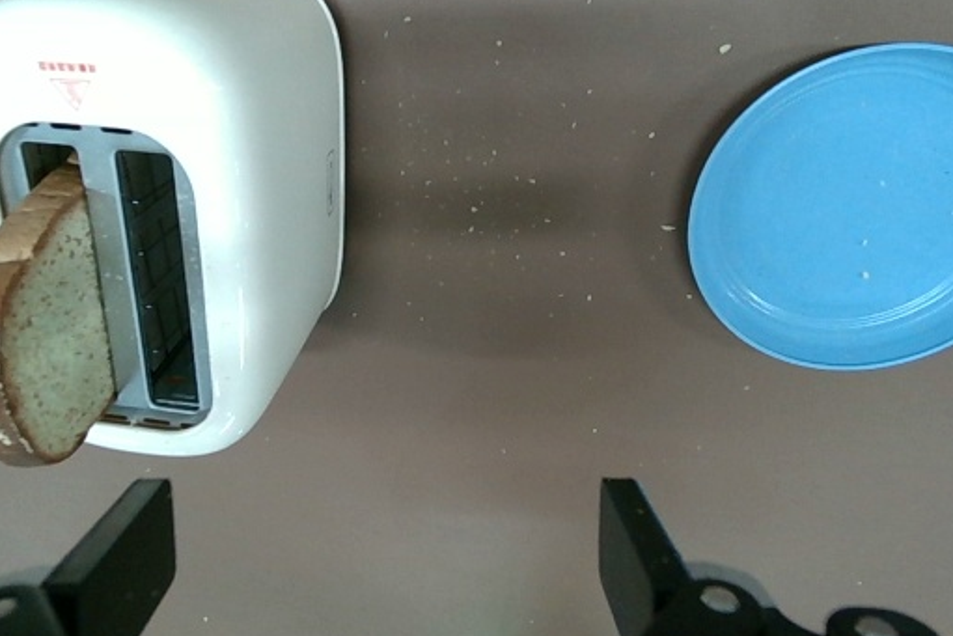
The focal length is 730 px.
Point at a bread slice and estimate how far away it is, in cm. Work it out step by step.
Pixel: (25, 319)
Endpoints: (7, 219), (44, 462)
Size in pixels = sqrt((44 - 7)**2 + (462 - 219)**2) = 246 px
True size ~ 9.8 cm
Distance from the camera = focal length * true size / size in pixels = 730 * 9.8 / 246 = 29.1 cm
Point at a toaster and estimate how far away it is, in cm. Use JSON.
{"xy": [181, 73], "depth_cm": 27.4}
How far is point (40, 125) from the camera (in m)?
0.290
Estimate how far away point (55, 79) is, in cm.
27.7
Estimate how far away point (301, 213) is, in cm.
36.2
